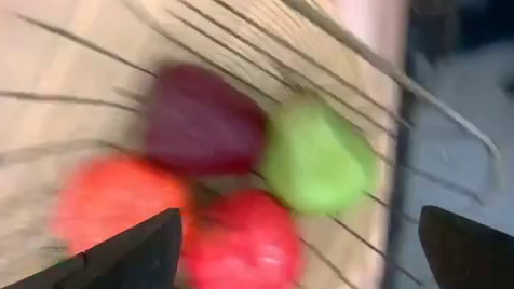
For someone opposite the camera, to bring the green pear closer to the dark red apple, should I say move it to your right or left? right
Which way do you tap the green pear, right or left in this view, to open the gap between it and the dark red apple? right
